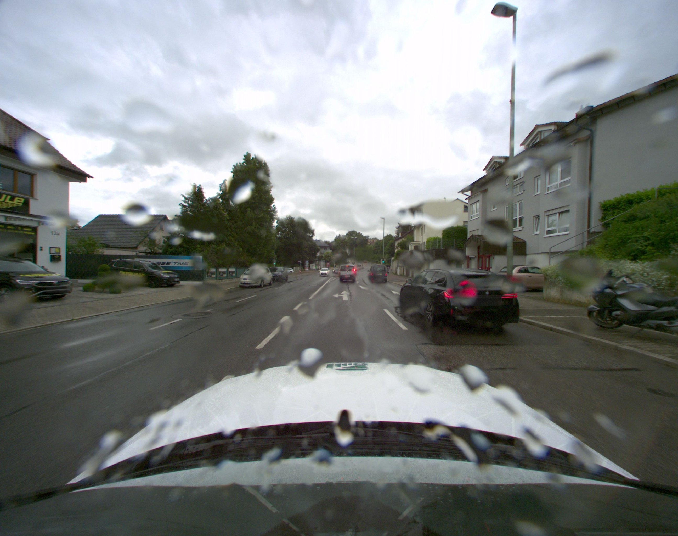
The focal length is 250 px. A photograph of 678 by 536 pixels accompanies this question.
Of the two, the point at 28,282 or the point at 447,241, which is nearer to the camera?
the point at 28,282

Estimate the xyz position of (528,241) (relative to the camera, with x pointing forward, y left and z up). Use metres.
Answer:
(18.87, -13.73, 1.83)

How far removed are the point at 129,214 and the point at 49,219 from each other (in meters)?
24.2

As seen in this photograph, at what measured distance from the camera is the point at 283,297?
13.1m

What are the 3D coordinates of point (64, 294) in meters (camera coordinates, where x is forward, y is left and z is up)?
(9.99, 11.01, -1.10)

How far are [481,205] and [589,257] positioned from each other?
16677 mm

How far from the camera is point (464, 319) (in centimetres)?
537

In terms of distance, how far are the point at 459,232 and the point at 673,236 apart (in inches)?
795

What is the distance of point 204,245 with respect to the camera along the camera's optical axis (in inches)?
820

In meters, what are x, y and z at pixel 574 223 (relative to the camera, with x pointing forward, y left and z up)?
(14.64, -13.30, 2.44)

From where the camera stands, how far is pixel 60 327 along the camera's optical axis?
6.70m

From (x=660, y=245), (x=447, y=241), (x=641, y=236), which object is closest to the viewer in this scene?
(x=660, y=245)

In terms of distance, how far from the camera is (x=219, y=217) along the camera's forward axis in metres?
24.4

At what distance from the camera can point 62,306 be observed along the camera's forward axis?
29.9 feet

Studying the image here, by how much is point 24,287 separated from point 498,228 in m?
28.9

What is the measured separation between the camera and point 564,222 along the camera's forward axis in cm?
1552

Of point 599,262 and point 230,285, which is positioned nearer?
point 599,262

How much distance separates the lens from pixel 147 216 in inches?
1370

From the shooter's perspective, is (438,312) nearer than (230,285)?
Yes

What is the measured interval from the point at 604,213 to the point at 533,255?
16.4ft

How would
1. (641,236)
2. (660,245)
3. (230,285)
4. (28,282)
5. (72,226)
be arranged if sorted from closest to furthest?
(660,245)
(641,236)
(28,282)
(72,226)
(230,285)

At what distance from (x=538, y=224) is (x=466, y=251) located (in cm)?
517

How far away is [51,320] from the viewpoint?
727 centimetres
